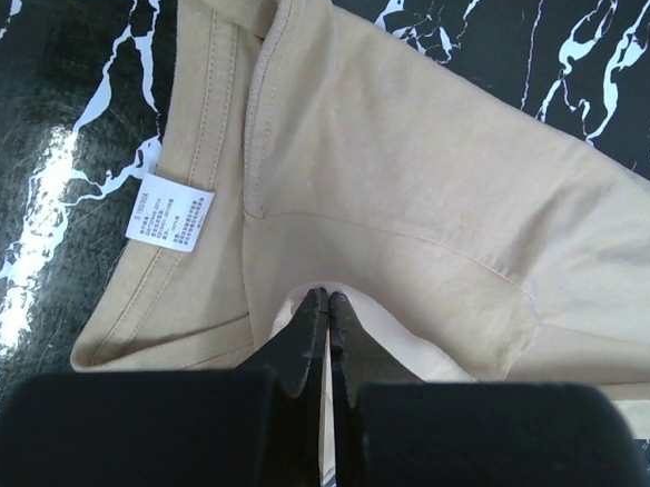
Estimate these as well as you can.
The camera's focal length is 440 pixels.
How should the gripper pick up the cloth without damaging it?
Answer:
Pinch a fold gently and lift slowly.
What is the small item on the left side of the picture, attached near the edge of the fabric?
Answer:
It is a white label with printed text on it.
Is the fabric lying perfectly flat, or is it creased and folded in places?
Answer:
Creased and folded in places.
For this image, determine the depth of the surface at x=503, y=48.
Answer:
Around 22.9 cm.
